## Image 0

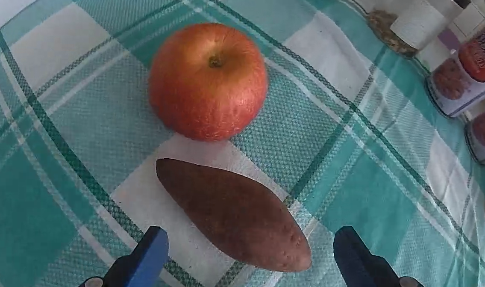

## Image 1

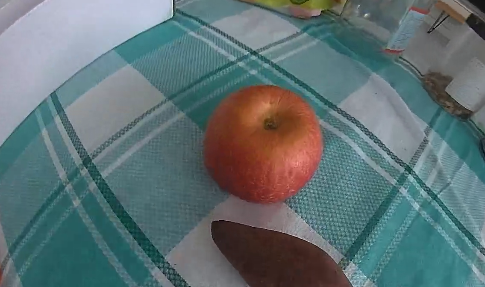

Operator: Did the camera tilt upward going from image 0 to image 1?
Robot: Yes.
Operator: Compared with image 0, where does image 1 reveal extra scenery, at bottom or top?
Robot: Top.
